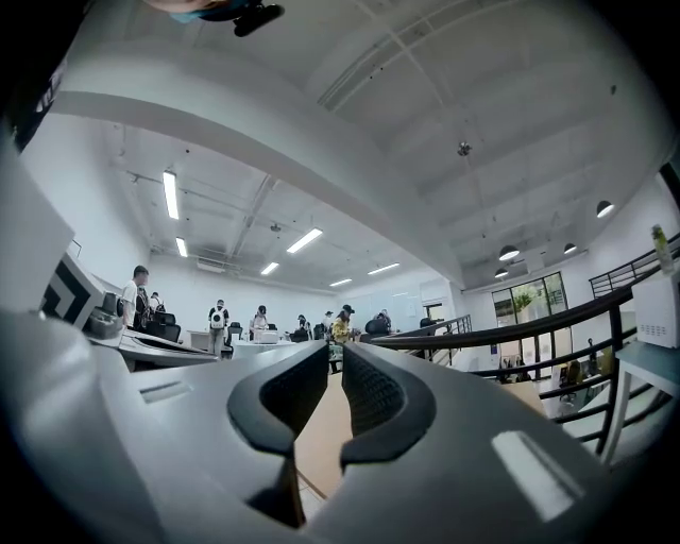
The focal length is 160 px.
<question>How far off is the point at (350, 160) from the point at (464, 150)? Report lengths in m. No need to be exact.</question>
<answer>~1.49 m</answer>
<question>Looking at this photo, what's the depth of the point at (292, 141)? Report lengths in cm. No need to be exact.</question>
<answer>~102 cm</answer>
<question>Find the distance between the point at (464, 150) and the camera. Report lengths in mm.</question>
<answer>~1419 mm</answer>
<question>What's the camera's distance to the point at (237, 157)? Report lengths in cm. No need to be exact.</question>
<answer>~88 cm</answer>
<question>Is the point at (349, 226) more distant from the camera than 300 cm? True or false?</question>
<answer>true</answer>
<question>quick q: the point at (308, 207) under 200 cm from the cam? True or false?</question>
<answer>false</answer>
